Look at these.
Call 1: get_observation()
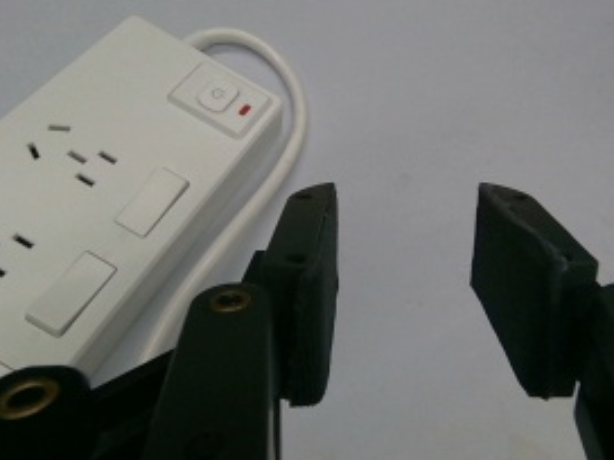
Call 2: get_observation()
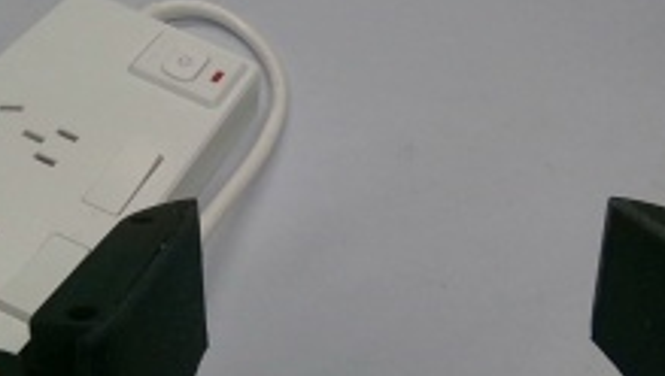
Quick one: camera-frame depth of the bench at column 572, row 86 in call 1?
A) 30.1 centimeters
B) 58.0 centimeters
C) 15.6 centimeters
A) 30.1 centimeters

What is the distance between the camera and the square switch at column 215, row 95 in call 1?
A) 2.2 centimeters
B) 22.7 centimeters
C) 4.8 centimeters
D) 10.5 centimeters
B) 22.7 centimeters

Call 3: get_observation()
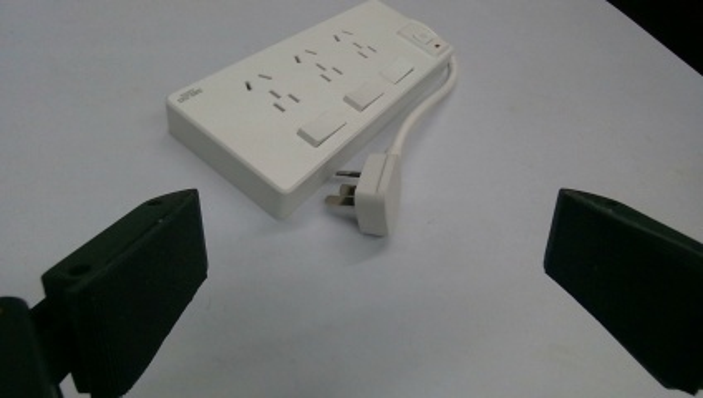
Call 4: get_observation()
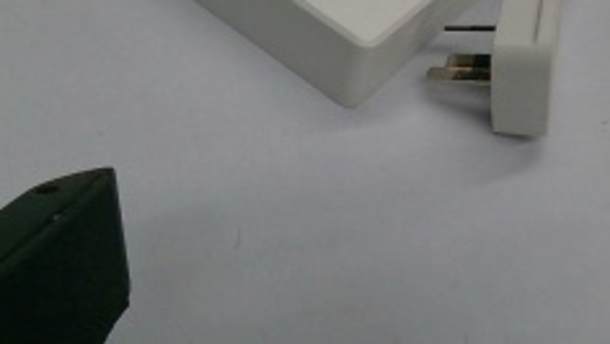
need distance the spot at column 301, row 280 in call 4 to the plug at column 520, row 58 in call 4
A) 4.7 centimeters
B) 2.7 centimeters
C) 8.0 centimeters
C) 8.0 centimeters

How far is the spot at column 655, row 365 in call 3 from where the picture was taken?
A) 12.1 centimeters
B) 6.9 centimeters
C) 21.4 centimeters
B) 6.9 centimeters

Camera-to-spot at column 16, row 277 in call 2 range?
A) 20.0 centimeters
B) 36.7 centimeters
A) 20.0 centimeters

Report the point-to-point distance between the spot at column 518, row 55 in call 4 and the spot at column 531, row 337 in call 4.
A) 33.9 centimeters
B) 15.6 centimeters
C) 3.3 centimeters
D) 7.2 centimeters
D) 7.2 centimeters

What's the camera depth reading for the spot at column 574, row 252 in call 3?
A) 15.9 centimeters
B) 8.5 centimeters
B) 8.5 centimeters

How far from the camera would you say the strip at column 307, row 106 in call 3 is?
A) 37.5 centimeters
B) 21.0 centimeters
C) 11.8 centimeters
B) 21.0 centimeters

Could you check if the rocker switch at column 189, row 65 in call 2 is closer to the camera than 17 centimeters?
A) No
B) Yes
A) No

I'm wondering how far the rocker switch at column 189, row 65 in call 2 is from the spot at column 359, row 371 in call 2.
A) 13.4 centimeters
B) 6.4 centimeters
A) 13.4 centimeters

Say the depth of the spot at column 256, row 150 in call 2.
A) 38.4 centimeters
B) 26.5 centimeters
B) 26.5 centimeters

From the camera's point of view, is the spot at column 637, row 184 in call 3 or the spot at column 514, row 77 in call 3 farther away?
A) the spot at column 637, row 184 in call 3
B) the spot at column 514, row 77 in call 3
B) the spot at column 514, row 77 in call 3

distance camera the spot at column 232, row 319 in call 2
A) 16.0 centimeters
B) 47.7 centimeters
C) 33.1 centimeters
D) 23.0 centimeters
D) 23.0 centimeters

